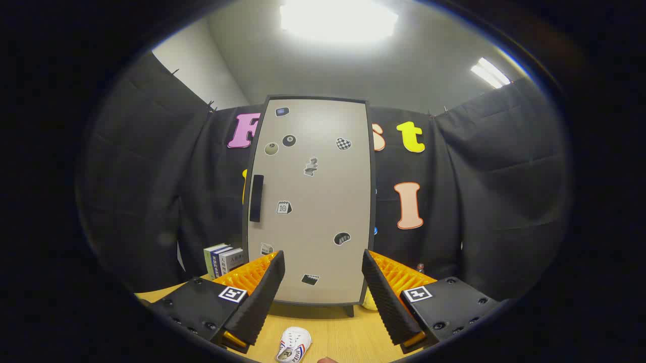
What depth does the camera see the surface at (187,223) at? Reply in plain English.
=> Somewhere near 75.8 centimeters.
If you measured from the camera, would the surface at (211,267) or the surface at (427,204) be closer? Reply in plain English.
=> Should be the surface at (211,267).
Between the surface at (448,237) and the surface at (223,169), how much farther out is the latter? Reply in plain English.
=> The surface at (223,169) is farther by 20.0 centimeters.
